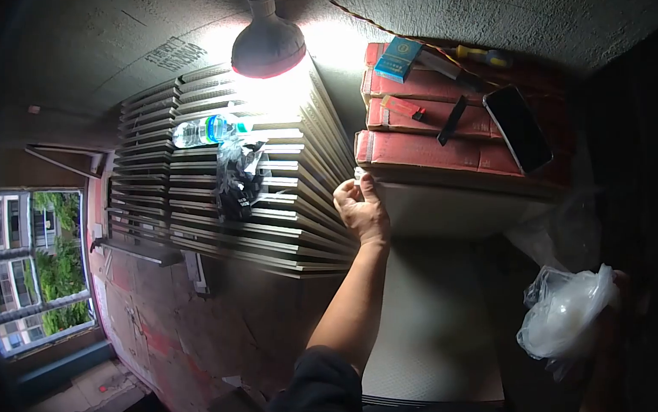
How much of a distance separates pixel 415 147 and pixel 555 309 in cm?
33.2

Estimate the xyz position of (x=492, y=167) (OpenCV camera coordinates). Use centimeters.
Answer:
(27.3, -6.8, 38.0)

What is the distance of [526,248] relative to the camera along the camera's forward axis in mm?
594

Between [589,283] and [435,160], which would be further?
[435,160]

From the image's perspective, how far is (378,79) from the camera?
0.444 m

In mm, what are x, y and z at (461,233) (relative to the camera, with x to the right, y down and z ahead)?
(474, 97, 861)

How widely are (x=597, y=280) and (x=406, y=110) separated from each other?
0.389m

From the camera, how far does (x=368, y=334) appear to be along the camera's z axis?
14.53 inches

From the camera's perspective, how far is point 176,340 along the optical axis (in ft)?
5.381

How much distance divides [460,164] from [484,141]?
63 millimetres

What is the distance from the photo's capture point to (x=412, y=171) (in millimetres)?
429

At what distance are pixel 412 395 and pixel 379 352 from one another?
7.17 inches

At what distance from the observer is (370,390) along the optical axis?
52.2cm

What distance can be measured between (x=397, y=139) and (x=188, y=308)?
187.5cm

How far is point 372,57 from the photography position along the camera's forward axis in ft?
1.459

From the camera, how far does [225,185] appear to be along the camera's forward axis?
506 millimetres

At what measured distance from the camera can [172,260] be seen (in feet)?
5.338

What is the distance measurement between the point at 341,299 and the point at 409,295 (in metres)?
0.577

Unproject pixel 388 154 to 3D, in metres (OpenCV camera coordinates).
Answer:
(0.099, -0.087, 0.434)
